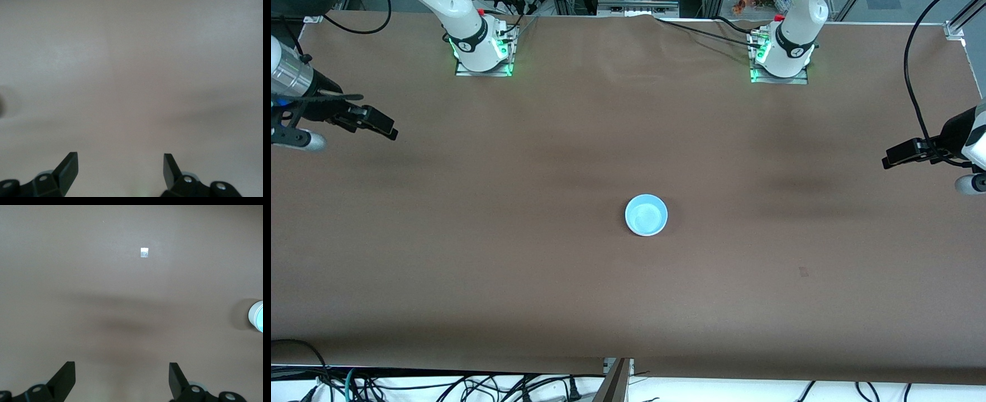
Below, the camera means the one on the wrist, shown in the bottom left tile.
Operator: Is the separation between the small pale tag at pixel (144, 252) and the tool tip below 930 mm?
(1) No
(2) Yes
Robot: 2
